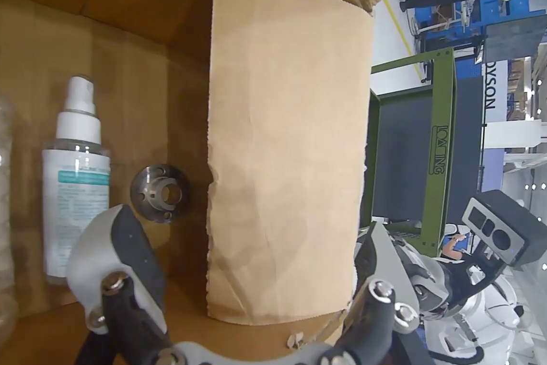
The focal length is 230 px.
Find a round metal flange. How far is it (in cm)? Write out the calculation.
Location: (159, 190)
Endpoints: (159, 164), (159, 222)
Span in pixels = 222 - 164 = 58 px
Real span ≈ 5.4 cm
Distance = focal length * real span / span in pixels = 230 * 5.4 / 58 = 21.4 cm
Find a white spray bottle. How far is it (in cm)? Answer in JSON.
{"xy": [76, 163], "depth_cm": 14.2}
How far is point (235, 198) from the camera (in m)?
0.146
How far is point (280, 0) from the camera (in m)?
0.130
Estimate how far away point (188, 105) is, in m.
0.231
